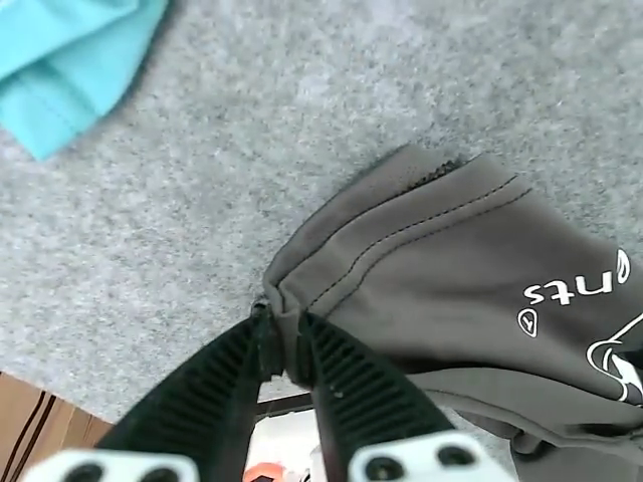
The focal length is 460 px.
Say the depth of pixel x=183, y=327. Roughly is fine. 20 centimetres
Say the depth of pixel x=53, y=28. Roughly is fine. 10 centimetres
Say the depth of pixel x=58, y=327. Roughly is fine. 19 centimetres
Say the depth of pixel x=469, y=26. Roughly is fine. 13 centimetres
